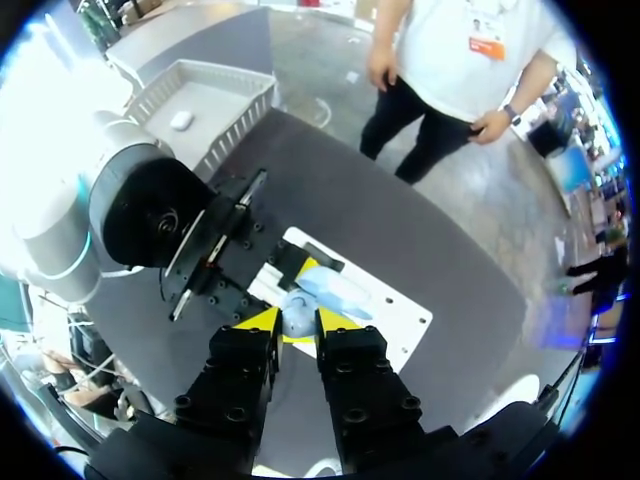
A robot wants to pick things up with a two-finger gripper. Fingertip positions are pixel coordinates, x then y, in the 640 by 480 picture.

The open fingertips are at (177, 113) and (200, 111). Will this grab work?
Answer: No

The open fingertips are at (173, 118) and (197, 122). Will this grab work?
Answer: Yes

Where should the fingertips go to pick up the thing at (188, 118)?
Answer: [[174, 136], [192, 110]]

